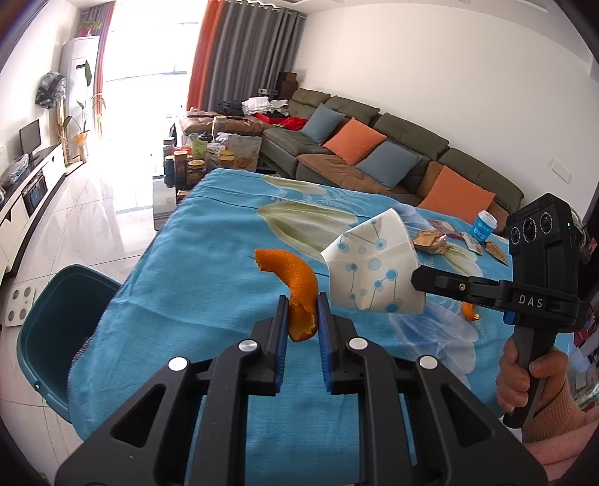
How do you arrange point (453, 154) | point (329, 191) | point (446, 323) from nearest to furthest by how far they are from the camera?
1. point (446, 323)
2. point (329, 191)
3. point (453, 154)

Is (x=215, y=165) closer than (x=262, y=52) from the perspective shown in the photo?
Yes

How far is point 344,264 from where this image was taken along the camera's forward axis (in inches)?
7.01

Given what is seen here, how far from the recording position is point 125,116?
7.650 ft

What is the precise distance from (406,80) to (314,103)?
1104mm

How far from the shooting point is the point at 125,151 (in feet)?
6.911

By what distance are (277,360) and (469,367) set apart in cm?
25.0

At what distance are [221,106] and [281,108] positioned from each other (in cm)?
78.7

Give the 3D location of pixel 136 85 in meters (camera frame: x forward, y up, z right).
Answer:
(2.198, 2.392, -2.512)

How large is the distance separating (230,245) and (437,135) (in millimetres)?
1842

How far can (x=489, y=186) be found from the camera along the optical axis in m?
1.143

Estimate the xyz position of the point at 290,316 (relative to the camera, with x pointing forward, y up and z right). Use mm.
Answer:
(111, -37, -5)

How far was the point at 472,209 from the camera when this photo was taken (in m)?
1.103

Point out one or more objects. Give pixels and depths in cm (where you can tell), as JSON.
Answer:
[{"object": "blue flowered blanket", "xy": [210, 269], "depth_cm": 21.9}, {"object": "sofa", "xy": [411, 135], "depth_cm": 156.2}, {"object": "small blue-and-white cup", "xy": [484, 226], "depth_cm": 42.2}, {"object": "teal bin", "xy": [56, 329]}]

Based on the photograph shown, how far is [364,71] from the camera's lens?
193.8 centimetres

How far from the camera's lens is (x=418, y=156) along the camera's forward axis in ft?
4.687

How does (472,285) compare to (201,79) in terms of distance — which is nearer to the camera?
(472,285)

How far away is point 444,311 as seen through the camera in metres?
0.249
